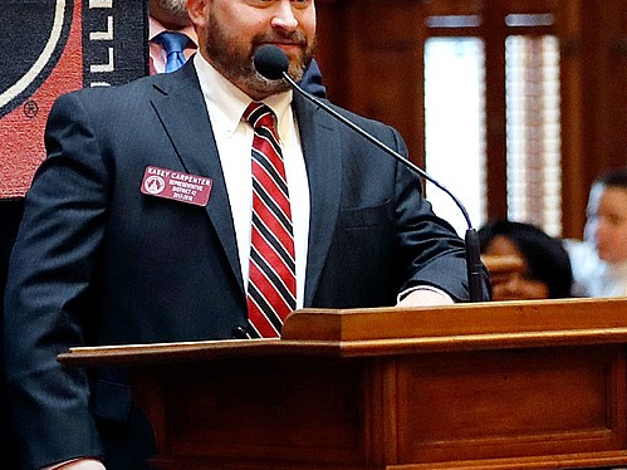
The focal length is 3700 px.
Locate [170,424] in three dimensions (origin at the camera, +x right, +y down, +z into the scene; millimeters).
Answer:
(-195, 257, 5022)

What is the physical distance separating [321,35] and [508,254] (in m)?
3.31

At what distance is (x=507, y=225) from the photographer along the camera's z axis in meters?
9.83

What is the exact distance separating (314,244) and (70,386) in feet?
1.56

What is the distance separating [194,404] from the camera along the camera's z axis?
497cm

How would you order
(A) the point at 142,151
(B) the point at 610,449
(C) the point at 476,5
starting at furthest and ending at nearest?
(C) the point at 476,5 > (A) the point at 142,151 > (B) the point at 610,449

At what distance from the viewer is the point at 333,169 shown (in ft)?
19.2

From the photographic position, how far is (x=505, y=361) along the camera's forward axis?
15.4ft

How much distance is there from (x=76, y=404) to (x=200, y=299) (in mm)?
284

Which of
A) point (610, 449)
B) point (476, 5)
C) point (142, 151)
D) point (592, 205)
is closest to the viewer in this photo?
point (610, 449)

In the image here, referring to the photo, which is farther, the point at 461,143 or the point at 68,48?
the point at 461,143

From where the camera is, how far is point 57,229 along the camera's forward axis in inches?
220

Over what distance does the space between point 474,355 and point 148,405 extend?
591mm

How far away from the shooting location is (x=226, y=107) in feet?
19.2

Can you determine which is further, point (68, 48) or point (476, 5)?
point (476, 5)

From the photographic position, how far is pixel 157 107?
19.1ft

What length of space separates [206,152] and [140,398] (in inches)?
30.5

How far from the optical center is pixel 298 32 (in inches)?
226

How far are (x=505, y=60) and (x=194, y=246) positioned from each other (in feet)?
33.2

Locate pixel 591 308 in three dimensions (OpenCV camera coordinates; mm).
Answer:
(353, 93, 4705)

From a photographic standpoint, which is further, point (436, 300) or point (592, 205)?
point (592, 205)

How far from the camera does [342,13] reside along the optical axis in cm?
1298

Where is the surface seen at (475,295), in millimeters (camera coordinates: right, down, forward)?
(221, 83, 5051)
